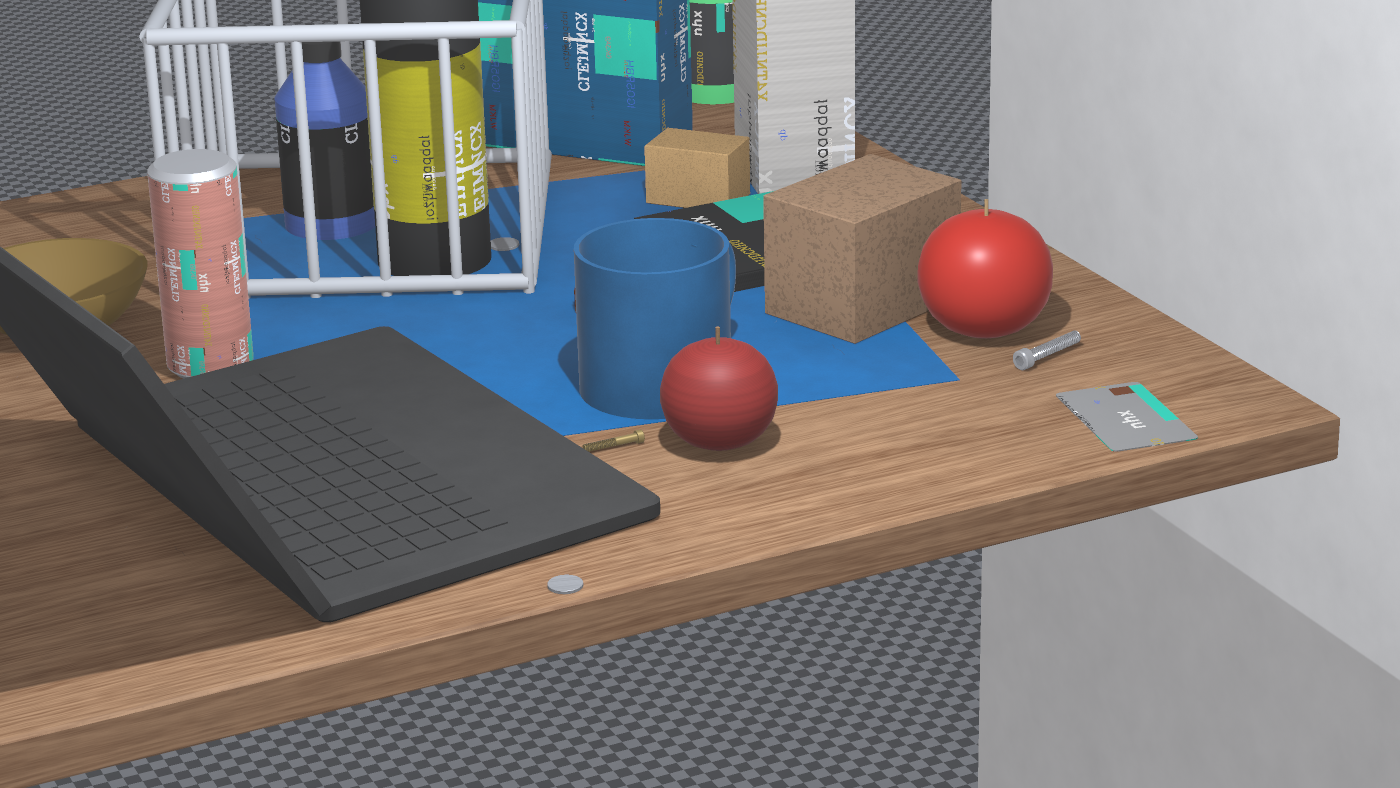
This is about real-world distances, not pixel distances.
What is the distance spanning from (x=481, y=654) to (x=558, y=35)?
72.6cm

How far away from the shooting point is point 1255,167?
2.197 m

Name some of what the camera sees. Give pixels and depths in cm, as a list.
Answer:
- coin (565, 584): 160.0 cm
- laptop (329, 455): 172.9 cm

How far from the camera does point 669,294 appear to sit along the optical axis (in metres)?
1.763

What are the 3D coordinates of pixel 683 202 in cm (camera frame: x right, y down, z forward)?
(-1.1, -13.3, 211.5)

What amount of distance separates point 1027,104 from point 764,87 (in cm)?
42.8

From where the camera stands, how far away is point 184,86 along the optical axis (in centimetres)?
202.5

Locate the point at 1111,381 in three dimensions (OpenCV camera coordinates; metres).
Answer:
(0.247, -0.008, 1.831)

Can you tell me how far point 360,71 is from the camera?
17.124 feet

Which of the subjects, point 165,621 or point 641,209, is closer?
point 165,621

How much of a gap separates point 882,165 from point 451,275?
288 millimetres

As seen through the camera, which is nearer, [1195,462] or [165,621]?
[165,621]

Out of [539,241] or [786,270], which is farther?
[539,241]

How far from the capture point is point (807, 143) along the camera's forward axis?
2127 mm

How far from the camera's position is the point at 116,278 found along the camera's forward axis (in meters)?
1.966

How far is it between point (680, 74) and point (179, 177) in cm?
50.4

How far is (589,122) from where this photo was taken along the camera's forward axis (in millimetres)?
2201

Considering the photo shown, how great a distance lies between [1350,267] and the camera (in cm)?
211.7
